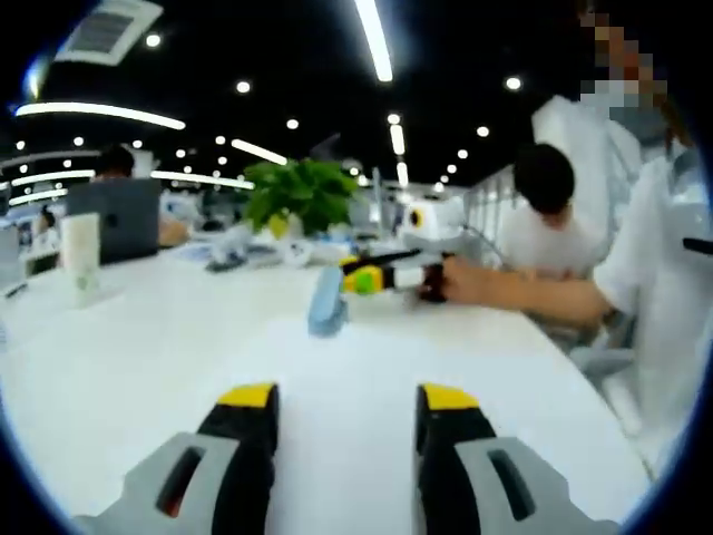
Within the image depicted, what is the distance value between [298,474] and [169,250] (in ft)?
2.82

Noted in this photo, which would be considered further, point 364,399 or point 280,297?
point 280,297

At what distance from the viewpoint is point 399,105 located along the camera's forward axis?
301.7 centimetres

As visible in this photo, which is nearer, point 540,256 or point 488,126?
point 540,256

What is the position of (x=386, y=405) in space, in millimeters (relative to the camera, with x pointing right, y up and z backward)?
(20, -80, -131)

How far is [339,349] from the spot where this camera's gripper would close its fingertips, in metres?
0.07

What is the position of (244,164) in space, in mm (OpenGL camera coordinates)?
(-2725, 2777, -4982)

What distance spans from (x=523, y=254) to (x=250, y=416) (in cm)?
79.9

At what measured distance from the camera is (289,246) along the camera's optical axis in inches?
20.03

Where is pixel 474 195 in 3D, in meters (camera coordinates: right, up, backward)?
(3.198, 2.146, -5.490)

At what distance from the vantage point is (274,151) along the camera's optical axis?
4874 millimetres

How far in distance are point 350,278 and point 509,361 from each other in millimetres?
188

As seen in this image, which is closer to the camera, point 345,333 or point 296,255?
point 345,333

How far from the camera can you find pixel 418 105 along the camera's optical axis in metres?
2.92

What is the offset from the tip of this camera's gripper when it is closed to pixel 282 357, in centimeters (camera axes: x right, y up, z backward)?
(-5.4, -1.4, -5.0)

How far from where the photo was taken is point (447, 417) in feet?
0.24

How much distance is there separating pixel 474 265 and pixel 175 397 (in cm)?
35.9

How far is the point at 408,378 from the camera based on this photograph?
158 millimetres

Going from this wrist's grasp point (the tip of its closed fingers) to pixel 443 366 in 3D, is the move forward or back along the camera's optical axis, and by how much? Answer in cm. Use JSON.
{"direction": "forward", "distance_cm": 4.9}

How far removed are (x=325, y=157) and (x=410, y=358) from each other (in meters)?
1.93

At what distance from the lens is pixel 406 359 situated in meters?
0.18

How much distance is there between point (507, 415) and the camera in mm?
110

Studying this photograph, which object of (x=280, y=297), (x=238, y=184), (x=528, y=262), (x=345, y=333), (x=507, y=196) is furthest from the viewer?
(x=238, y=184)

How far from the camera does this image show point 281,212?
0.55m

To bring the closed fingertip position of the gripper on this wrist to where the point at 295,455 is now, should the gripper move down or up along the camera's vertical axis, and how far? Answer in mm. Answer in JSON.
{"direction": "down", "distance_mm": 36}

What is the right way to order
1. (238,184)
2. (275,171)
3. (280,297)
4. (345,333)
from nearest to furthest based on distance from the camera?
(345,333)
(280,297)
(275,171)
(238,184)

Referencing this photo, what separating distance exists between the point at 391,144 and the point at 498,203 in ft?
9.32
